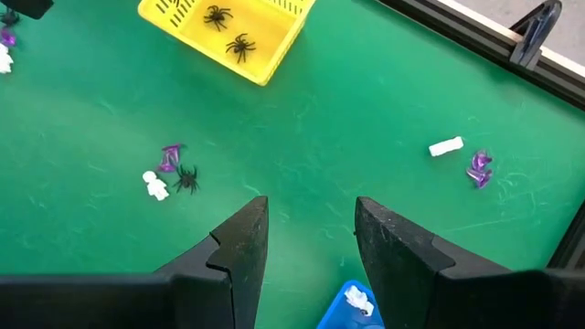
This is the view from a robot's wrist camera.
### What's the range from the camera to the blue basket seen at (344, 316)? Say it as you would aloud.
three hundred millimetres

### What's the range from the camera to the black spider seen at (240, 45)? Say it as you would aloud.
three hundred thirty-nine millimetres

### What's the range from the camera to the small white trinket seen at (157, 185)? Say it as you would aloud.
three hundred twenty-nine millimetres

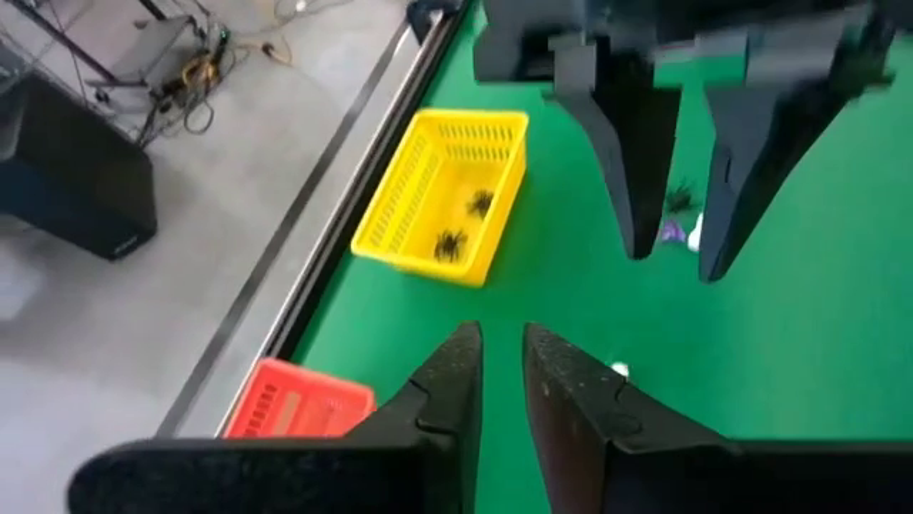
### What's the range from the camera to the orange basket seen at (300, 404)? Say it as you would aloud.
three hundred eighty-seven millimetres

### What's the range from the camera to the small black spider seen at (451, 240)? Say it as you would aloud.
four hundred fifteen millimetres

